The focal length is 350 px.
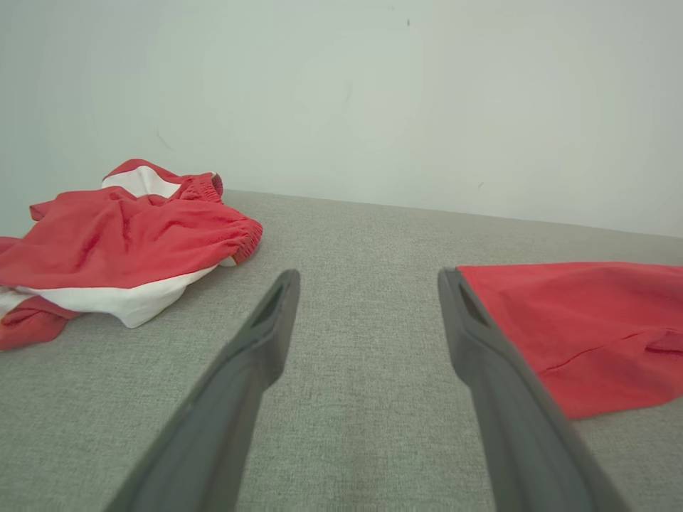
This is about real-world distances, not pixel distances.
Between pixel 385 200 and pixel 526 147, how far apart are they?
274 mm

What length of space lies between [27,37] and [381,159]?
603mm

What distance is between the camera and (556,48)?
0.539m

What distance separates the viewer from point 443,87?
572 mm

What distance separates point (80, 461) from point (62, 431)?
0.023 meters

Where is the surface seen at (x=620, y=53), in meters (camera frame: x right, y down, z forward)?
(0.464, -0.340, 0.537)

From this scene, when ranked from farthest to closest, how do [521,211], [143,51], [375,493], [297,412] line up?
[521,211], [143,51], [297,412], [375,493]

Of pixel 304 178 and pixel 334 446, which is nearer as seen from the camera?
pixel 334 446

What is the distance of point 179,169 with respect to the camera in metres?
0.652

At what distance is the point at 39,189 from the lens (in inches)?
26.61

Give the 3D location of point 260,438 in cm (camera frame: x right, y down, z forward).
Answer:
(-4.5, 10.1, 18.7)

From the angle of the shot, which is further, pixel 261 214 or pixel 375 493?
pixel 261 214

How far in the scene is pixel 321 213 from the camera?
0.427 metres

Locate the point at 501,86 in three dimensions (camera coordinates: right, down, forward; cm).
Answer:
(27.1, -28.7, 56.8)

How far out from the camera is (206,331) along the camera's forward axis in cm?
24.4

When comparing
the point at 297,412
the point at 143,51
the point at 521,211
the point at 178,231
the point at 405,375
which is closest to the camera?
the point at 297,412

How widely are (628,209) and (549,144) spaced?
9.37 inches

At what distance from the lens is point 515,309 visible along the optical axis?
25.5 cm

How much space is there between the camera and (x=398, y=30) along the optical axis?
540 mm

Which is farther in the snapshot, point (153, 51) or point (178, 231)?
point (153, 51)

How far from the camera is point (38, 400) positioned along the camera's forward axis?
0.652ft

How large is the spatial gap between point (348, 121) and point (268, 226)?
0.313 m

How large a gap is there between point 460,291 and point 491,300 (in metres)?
0.200
